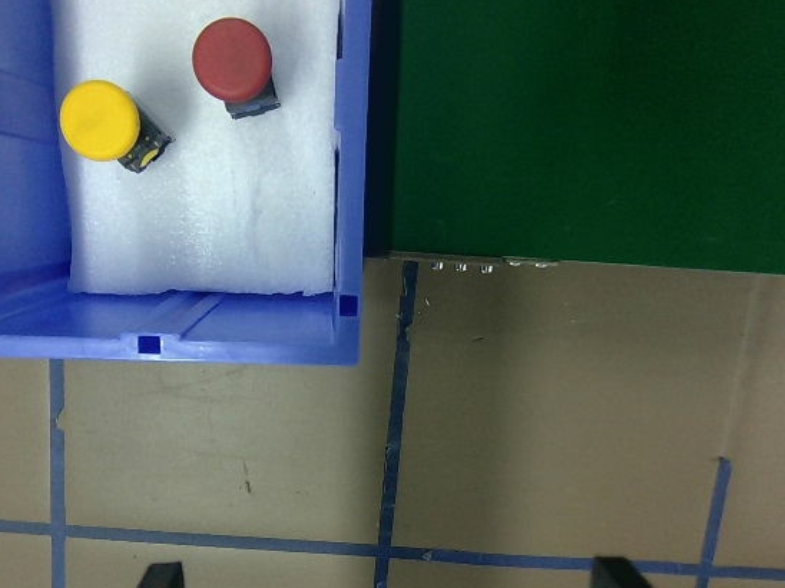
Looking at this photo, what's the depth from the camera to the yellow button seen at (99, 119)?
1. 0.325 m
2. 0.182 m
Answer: 1
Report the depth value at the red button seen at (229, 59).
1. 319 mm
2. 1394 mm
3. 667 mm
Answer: 1
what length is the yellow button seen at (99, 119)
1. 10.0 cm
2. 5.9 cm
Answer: 2
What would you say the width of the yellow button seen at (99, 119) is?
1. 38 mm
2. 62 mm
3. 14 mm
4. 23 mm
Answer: 1
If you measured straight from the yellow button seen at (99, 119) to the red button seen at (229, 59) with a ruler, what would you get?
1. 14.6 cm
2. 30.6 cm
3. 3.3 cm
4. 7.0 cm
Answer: 4
